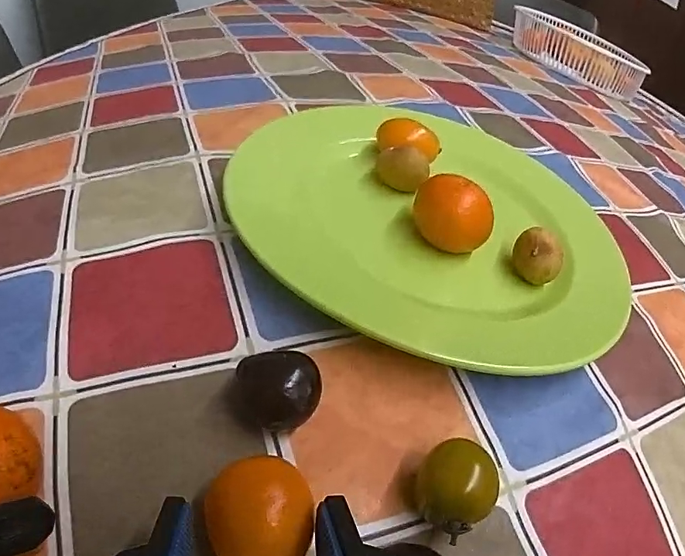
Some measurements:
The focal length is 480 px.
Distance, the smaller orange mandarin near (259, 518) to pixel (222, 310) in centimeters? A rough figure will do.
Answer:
10
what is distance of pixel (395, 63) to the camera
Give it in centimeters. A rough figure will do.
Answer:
49
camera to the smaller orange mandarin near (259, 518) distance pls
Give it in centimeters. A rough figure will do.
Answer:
10
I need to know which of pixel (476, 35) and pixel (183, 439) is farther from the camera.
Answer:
pixel (476, 35)
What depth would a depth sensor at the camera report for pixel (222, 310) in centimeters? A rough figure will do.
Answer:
19
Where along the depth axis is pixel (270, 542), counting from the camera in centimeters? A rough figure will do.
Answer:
10
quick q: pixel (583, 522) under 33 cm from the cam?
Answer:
Yes.
